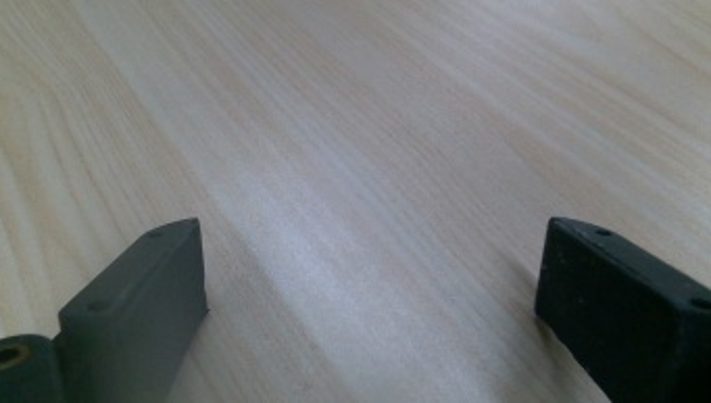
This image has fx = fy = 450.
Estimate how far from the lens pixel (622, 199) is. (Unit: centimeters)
About 12.4 cm.
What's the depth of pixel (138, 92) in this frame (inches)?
Close to 5.4 in.
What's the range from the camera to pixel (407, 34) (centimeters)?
About 15.5 cm.
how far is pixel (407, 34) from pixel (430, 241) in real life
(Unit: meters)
That's roughly 0.077 m.
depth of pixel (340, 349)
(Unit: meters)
I'd say 0.100 m.
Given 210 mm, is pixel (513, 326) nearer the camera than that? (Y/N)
Y
